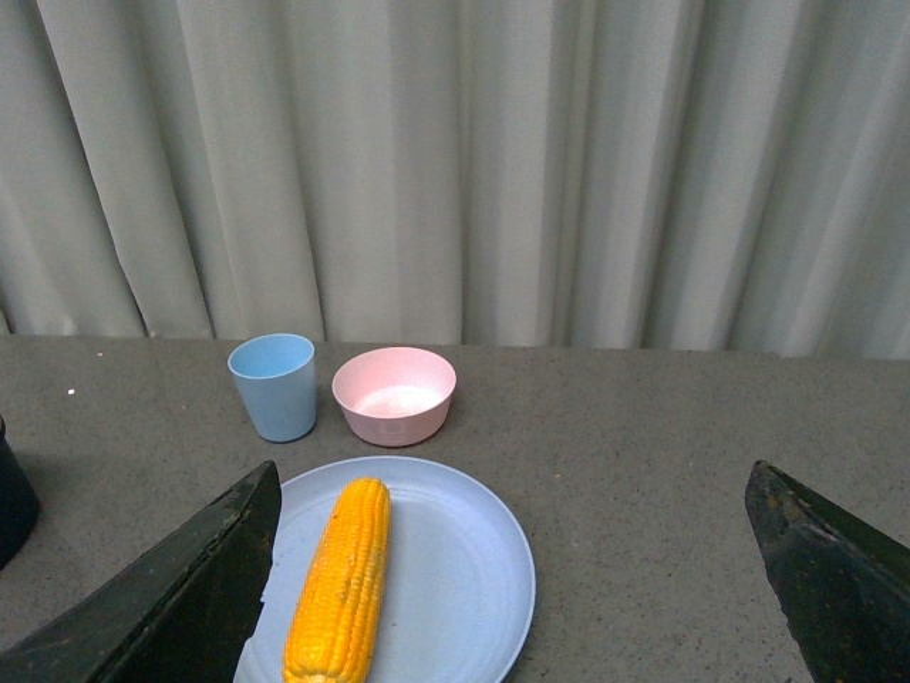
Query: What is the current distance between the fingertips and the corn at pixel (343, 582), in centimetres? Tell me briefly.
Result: Close to 28.7 cm.
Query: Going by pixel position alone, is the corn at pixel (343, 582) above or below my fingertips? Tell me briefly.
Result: In the image, the corn at pixel (343, 582) is below the fingertips.
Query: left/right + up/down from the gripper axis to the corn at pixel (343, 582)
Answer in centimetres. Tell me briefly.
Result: Move 7.8 cm left and 23.0 cm down.
